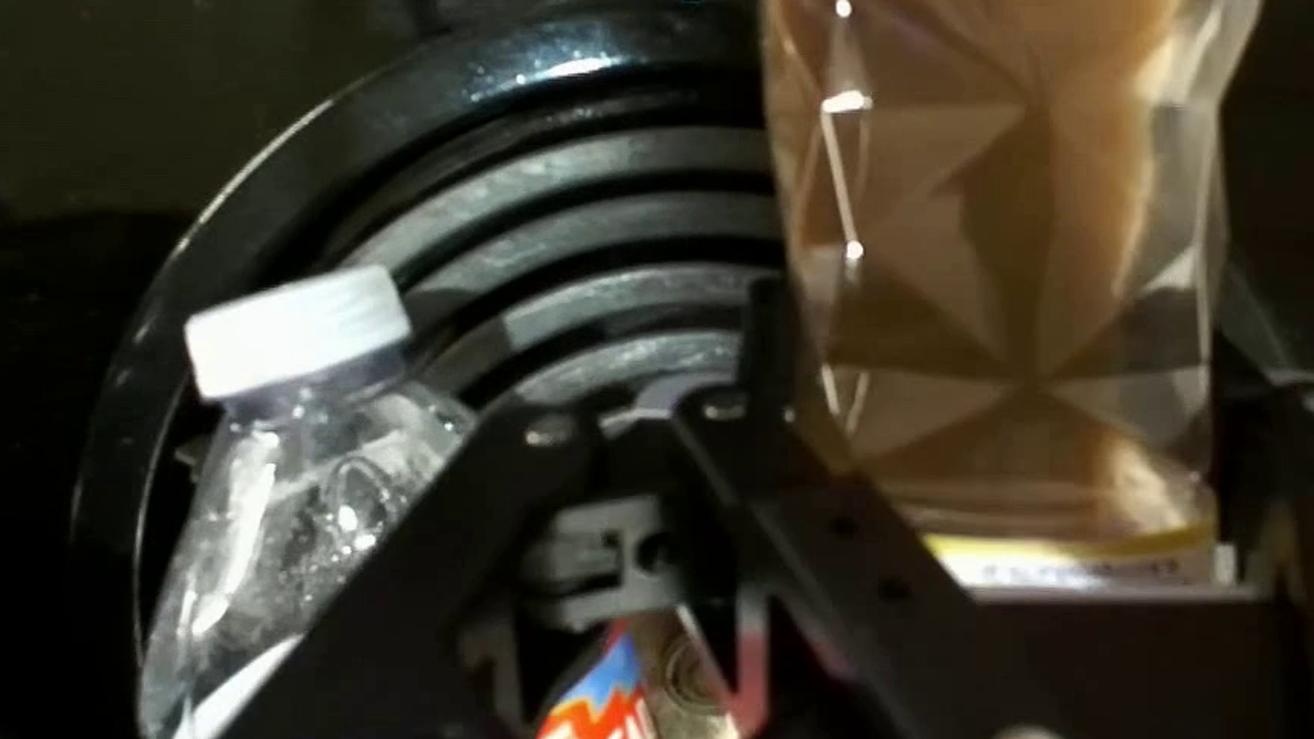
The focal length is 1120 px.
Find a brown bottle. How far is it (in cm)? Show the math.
Location: (999, 176)
Endpoints: (778, 184), (1223, 191)
Span in pixels = √((1223 − 778)² + (191 − 184)²) = 445 px
True span ≈ 5.8 cm
Distance = focal length × true span / span in pixels = 1120 × 5.8 / 445 = 14.6 cm
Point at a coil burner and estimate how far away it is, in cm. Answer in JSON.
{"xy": [634, 214], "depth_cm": 19.9}
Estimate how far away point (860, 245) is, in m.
0.146
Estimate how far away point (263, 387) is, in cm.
15.6
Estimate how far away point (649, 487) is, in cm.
11.8
